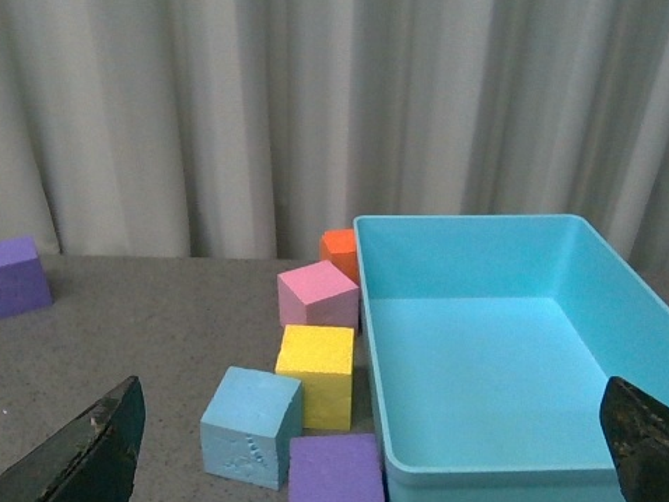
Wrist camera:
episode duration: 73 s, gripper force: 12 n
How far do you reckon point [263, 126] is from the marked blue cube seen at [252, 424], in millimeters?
365 mm.
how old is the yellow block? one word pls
unknown
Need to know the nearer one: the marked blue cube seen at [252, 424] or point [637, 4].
The marked blue cube seen at [252, 424].
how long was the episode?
73 seconds
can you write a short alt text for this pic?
colorful blocks sit on a dark speckled surface beside an empty blue bin, with a grey curtain behind.
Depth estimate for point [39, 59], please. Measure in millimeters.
623 mm.
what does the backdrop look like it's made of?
it looks like hanging grey fabric, like a curtain.
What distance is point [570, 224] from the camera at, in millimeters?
601 mm.
